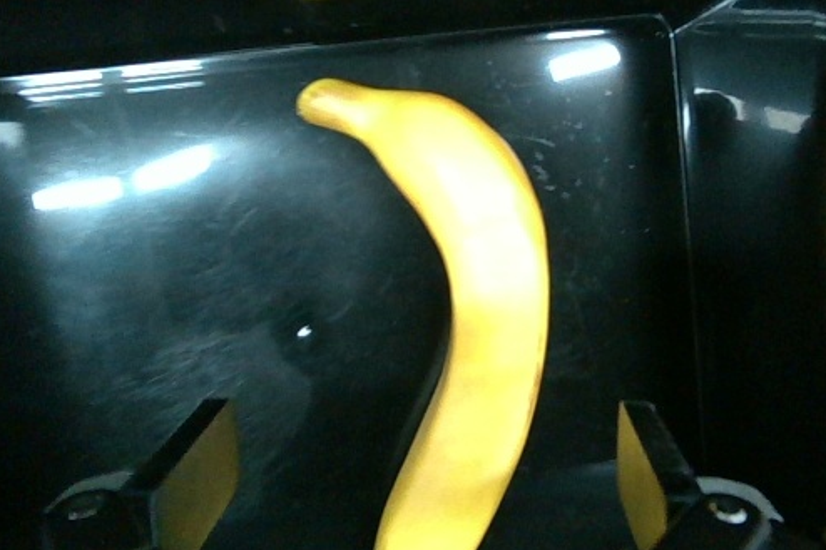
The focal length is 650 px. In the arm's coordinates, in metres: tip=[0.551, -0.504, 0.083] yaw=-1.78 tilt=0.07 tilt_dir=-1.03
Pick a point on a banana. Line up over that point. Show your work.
Banana: at (457, 173)
Spot straight below the gripper: (431, 347)
Gap right in the image ≈ 0.010 m
Gap up in the image ≈ 0.067 m
Image right, in the arm's axes = (cos(yaw), sin(yaw)) = (cos(-1.78), sin(-1.78)) = (-0.208, -0.978)
Image up, in the arm's axes = (-sin(yaw), cos(yaw)) = (0.978, -0.208)
Move = gap right × image right + gap up × image up = 0.010 × (-0.208, -0.978) + 0.067 × (0.978, -0.208) = (0.063, -0.024) m
New position = tip + move = (0.551, -0.504) + (0.063, -0.024) = (0.614, -0.528) m
Distance to move = √(0.063² + (-0.024)²) = 0.067 m
Lined up to begin with (within 0.02 m)? 0.067 ≥ 0.02, so no
